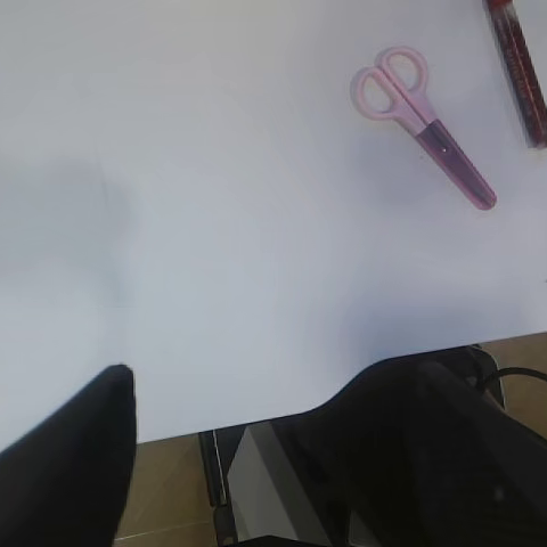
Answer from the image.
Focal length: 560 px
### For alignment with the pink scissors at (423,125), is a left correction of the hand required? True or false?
False.

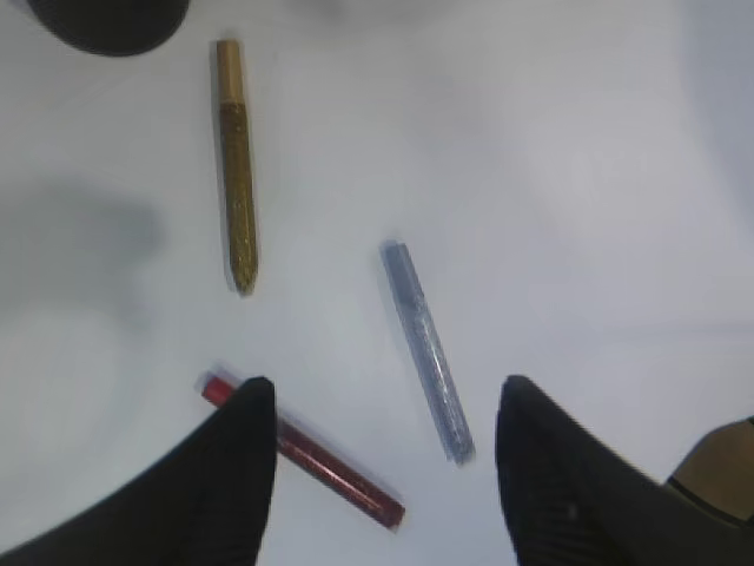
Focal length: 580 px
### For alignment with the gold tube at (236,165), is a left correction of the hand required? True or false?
True.

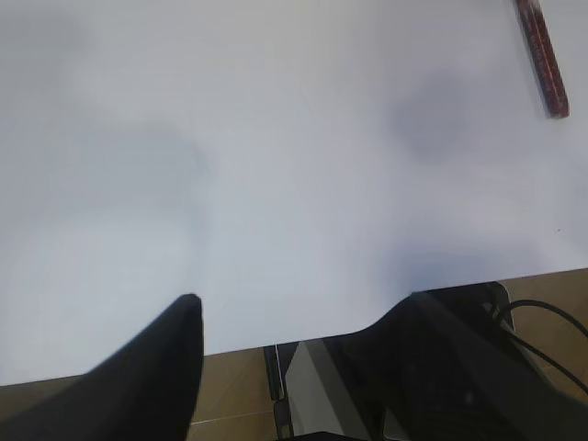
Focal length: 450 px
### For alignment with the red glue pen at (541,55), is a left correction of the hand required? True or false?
False.

